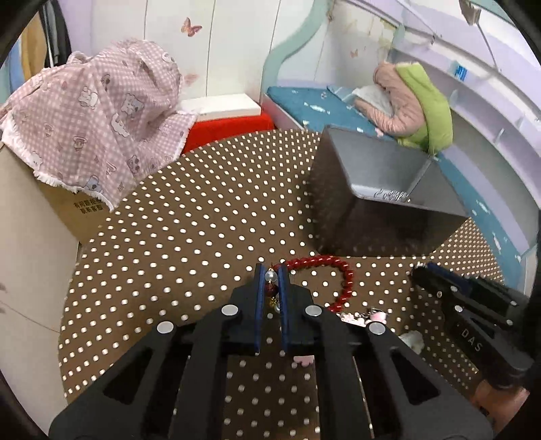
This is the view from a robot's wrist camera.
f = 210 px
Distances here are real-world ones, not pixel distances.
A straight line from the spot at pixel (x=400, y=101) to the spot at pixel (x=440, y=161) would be 20.6 in long.
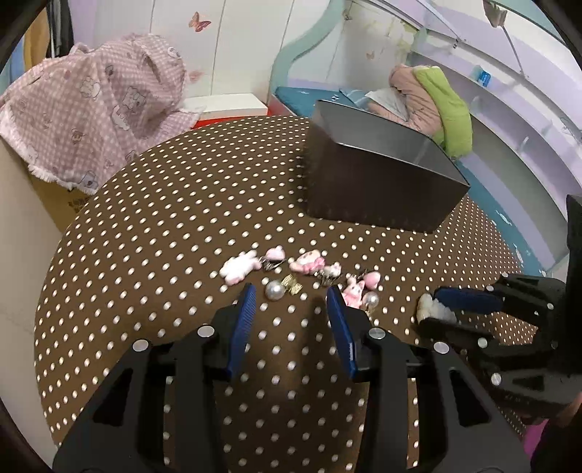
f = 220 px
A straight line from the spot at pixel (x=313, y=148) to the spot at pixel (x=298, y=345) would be 5.8 in long.
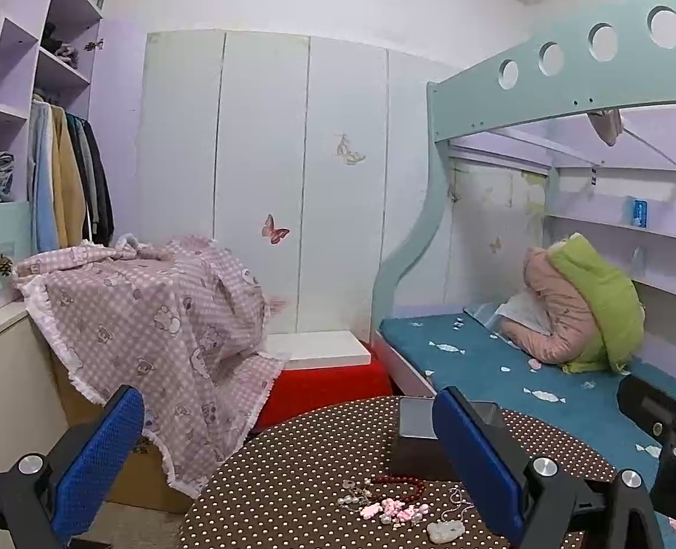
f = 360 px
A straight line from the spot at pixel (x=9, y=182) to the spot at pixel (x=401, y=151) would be 64.6 in long.
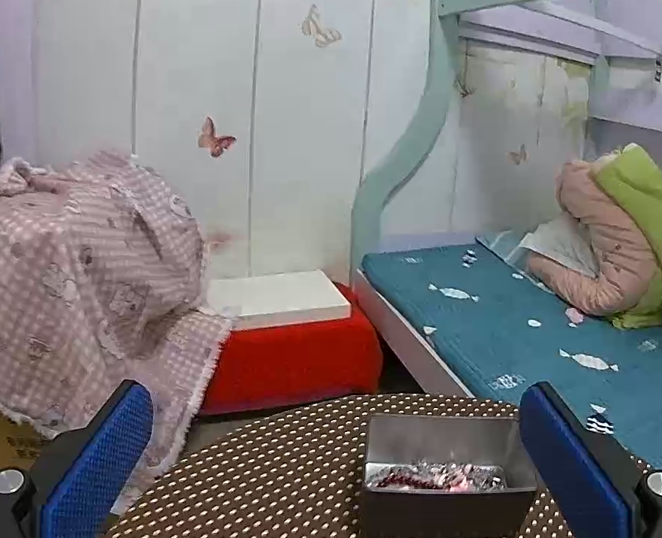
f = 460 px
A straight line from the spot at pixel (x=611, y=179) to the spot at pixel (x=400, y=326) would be 33.1 in long.
